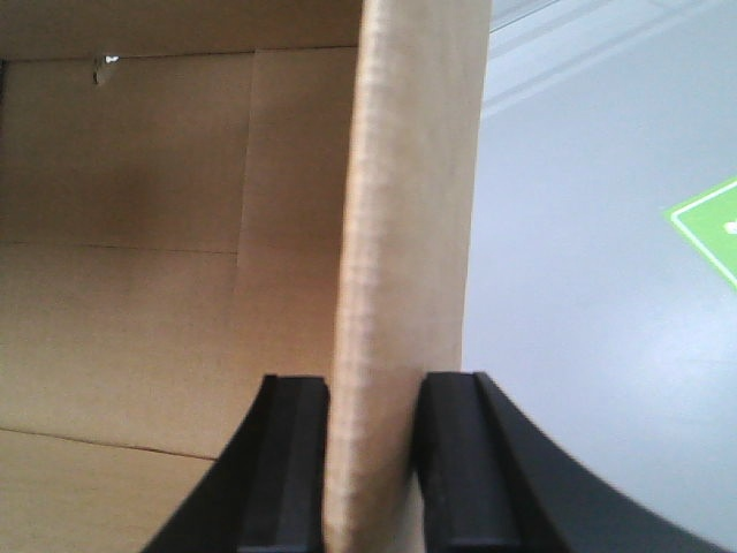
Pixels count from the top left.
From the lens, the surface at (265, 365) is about 326 millimetres away.
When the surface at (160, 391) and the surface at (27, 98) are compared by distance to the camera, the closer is the surface at (160, 391).
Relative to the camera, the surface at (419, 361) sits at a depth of 108 millimetres.
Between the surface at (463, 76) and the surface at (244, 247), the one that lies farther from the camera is the surface at (244, 247).
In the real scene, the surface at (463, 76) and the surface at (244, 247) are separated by 229 millimetres, point to point.
